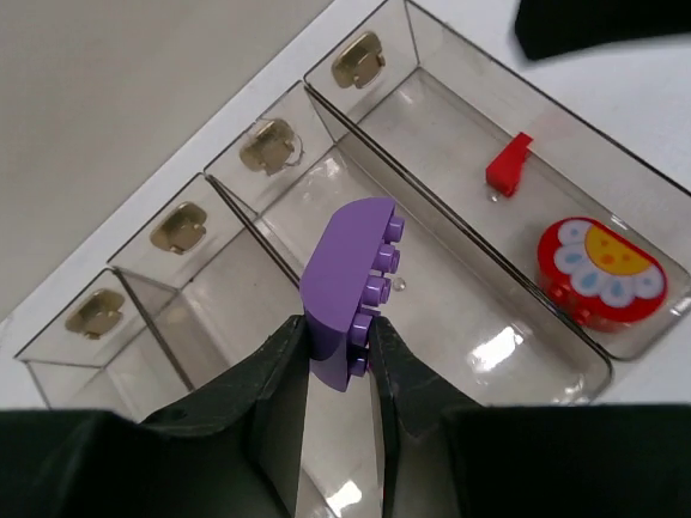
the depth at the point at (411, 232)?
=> Around 29.5 cm.
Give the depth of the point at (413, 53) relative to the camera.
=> Looks like 32.4 cm.
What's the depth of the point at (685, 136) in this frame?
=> Maybe 26.5 cm.
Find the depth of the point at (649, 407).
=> That's 3.3 cm.
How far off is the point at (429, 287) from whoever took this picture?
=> It's about 28.1 cm away.
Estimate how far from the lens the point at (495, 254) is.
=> Roughly 24.5 cm from the viewpoint.
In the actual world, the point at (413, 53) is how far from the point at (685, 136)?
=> My estimate is 17.5 cm.
